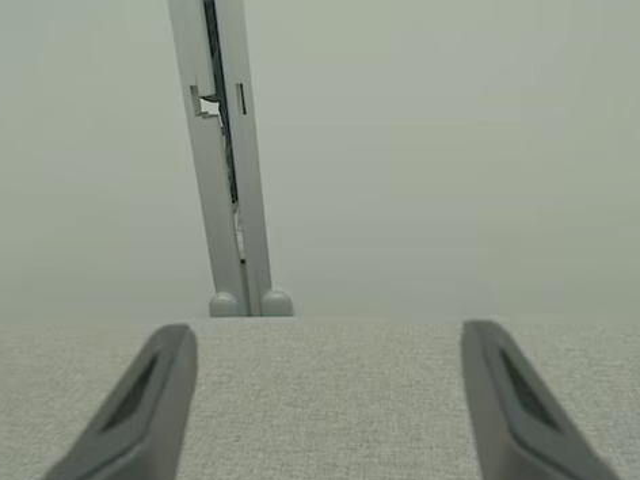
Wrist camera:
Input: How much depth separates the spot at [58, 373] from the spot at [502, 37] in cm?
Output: 29.6 centimeters.
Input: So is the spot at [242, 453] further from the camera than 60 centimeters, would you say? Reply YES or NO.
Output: NO.
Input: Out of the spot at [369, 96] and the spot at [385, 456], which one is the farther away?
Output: The spot at [369, 96].
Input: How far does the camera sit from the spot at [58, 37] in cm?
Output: 77.5 centimeters.
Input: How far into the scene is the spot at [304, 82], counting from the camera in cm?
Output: 77.0 centimeters.
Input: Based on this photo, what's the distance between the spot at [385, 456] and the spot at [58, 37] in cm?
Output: 64.9 centimeters.
